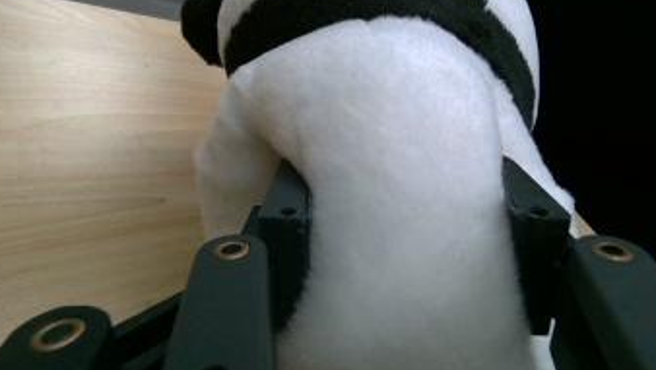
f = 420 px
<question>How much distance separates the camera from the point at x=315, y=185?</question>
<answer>Approximately 88 mm.</answer>
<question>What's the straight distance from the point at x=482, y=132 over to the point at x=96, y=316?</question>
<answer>Approximately 76 mm.</answer>
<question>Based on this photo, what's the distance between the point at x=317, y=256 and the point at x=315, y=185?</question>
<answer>Approximately 15 mm.</answer>
